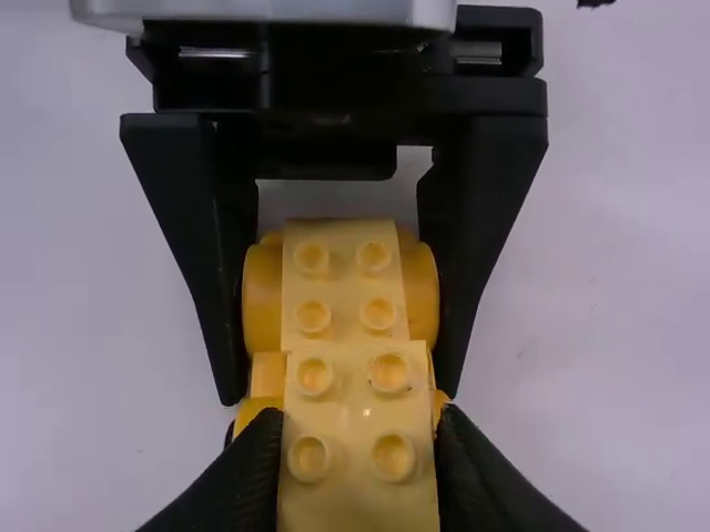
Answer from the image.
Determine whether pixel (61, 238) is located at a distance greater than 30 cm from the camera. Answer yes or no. no
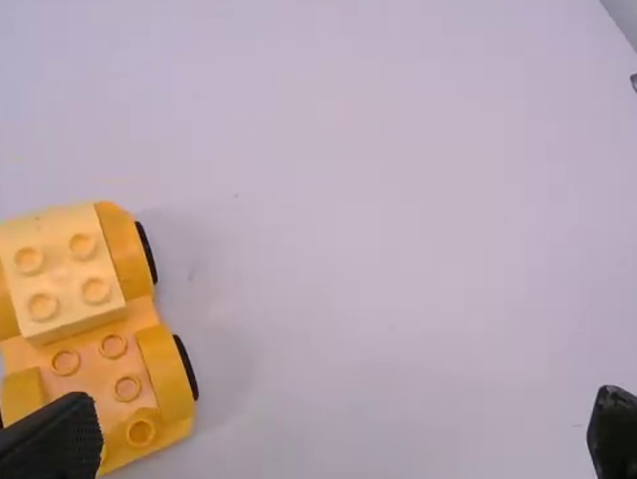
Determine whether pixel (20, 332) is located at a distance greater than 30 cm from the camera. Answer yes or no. no
